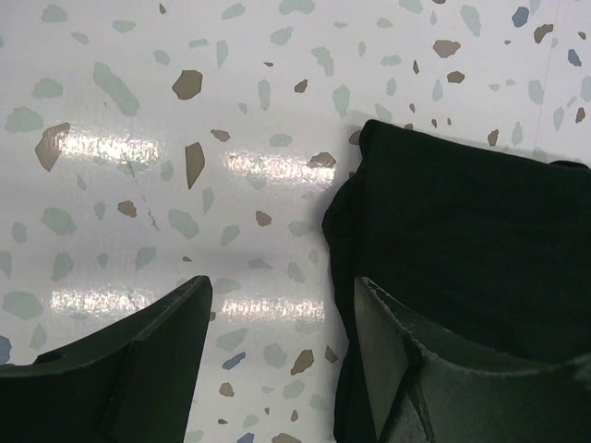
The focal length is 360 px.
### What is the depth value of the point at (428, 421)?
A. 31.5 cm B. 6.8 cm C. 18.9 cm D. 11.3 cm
B.

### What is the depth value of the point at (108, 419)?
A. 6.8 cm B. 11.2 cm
A.

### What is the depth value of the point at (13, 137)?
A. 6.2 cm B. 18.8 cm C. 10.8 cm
B.

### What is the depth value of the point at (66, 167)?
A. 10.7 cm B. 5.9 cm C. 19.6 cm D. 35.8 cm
C.

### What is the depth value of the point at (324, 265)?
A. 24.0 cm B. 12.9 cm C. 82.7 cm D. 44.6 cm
A.

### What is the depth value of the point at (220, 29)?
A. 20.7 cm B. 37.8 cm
A.

